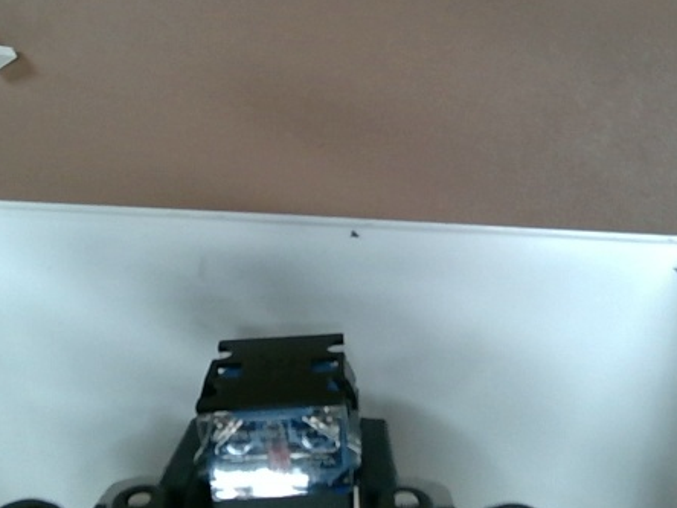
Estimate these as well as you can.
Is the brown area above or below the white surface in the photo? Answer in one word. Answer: Above
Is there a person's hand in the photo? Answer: No, no hand is visible.
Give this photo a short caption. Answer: Black and clear device over a white surface
Which is the far one, the point near (x=282, y=456) or the spot at pixel (x=642, y=434)? Answer: The more distant is the spot at pixel (x=642, y=434).
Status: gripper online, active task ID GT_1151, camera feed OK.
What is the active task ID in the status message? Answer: The active task ID is GT_1151.
